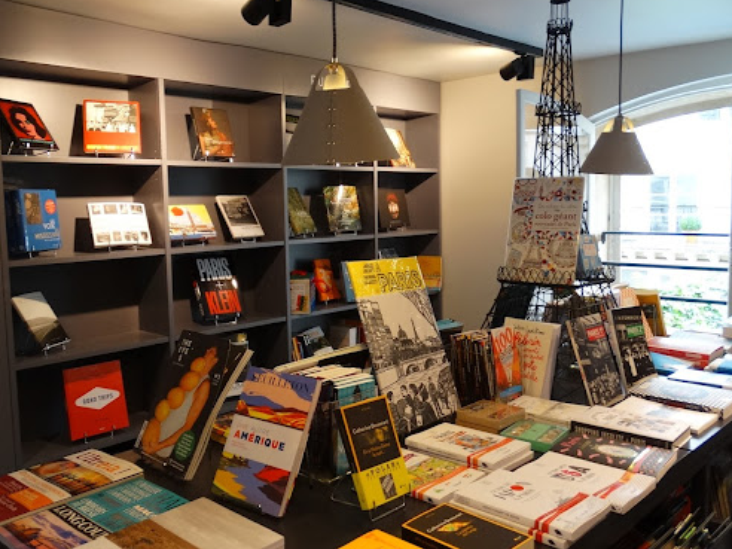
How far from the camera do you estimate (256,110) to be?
389cm

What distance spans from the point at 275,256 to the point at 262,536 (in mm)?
2746

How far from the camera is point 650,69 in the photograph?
4289 mm

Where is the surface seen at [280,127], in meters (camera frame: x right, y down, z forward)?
(-0.51, -0.87, 3.76)

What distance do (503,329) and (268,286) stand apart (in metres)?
2.13

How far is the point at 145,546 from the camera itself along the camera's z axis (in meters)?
1.14

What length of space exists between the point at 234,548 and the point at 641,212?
5692 millimetres

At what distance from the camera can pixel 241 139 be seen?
3.96m

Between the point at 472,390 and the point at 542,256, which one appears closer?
the point at 472,390

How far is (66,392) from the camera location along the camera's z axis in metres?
2.94

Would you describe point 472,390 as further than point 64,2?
No

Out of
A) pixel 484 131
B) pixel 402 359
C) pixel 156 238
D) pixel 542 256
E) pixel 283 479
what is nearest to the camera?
pixel 283 479

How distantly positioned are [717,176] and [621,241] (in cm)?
98

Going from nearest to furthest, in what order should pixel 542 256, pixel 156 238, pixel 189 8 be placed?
pixel 542 256
pixel 189 8
pixel 156 238

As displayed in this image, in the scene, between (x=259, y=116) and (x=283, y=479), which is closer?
(x=283, y=479)

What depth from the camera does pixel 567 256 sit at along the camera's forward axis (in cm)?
224

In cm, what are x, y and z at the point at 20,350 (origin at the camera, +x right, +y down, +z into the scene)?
(-162, 36, 294)

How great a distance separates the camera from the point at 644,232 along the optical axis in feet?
18.3

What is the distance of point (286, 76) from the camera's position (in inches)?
148

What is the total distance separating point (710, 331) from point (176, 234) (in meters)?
2.61

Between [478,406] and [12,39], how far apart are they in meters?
2.43

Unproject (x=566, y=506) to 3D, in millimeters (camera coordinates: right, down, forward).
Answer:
(392, 455, 1294)

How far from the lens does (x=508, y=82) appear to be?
179 inches
